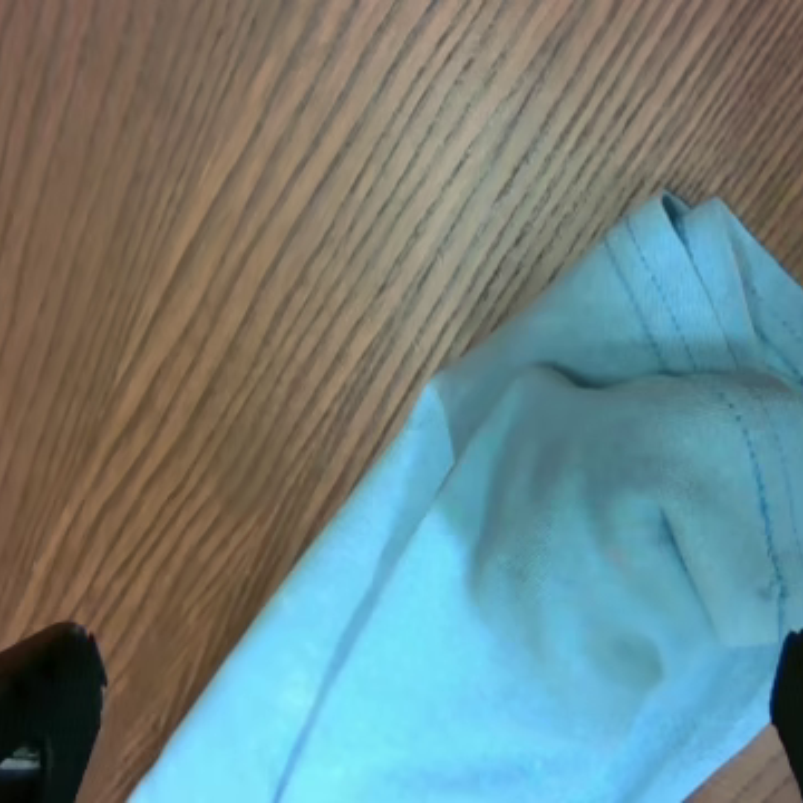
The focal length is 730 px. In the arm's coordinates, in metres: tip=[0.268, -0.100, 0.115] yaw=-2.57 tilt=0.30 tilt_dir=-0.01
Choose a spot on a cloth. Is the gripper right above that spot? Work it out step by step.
Cloth: at (663, 487)
Where the gripper would land: (526, 455)
Gap right in the image ≈ 0.031 m
Gap up in the image ≈ -0.001 m
Image right, in the arm's axes = (cos(yaw), sin(yaw)) = (cos(-2.57), sin(-2.57)) = (-0.841, -0.541)
Image up, in the arm's axes = (-sin(yaw), cos(yaw)) = (0.541, -0.841)
Move = gap right · image right + gap up · image up = 0.031 · (-0.841, -0.541) + (-0.001) · (0.541, -0.841) = (-0.027, -0.016) m
New position = tip + move = (0.268, -0.100) + (-0.027, -0.016) = (0.241, -0.116) m
Distance to move = √((-0.027)² + (-0.016)²) = 0.031 m
Lined up (within 0.02 m)? 0.031 ≥ 0.02, so no
